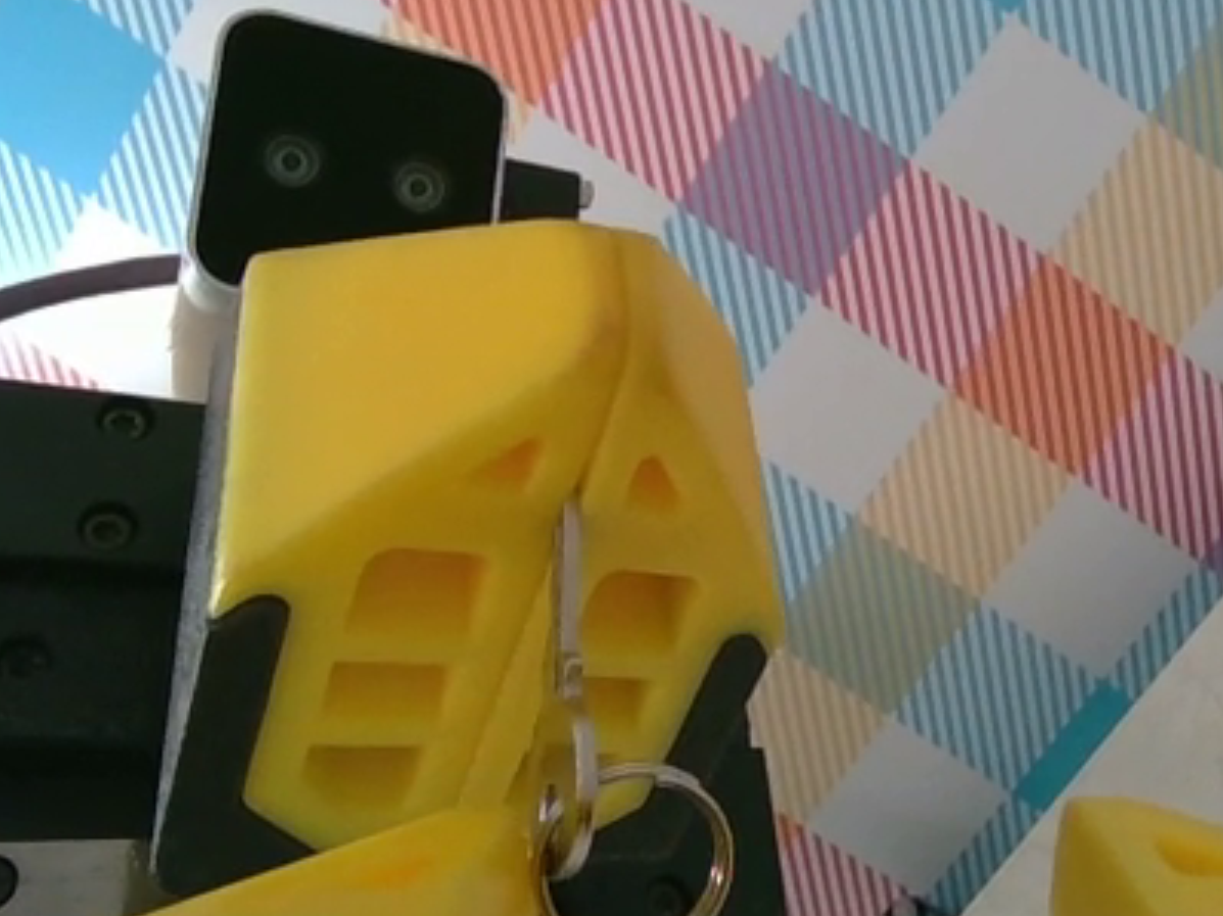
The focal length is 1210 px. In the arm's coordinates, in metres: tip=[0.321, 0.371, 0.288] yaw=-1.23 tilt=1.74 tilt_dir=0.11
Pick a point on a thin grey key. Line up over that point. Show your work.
Thin grey key: at (562, 592)
Spot straight below the gripper: (789, 862)
Gap right in the picture ≈ 0.005 m (measured parallel to the ground, though from here the point appears left of the landing spot)
Gap up in the picture ≈ 0.009 m
Picture right, in the arm's axes = (cos(yaw), sin(yaw)) = (cos(-1.23), sin(-1.23)) = (0.334, -0.942)
Picture up, in the arm's axes = (-sin(yaw), cos(yaw)) = (0.942, 0.334)
Move = gap right · picture right + gap up · picture up = 0.005 · (0.334, -0.942) + 0.009 · (0.942, 0.334) = (0.010, -0.002) m
Goal = tip + move = (0.321, 0.371) + (0.010, -0.002) = (0.331, 0.369) m
Length of the move = √(0.010² + (-0.002)²) = 0.010 m
Lined up before moving (within 0.02 m)? 0.010 < 0.02, so yes
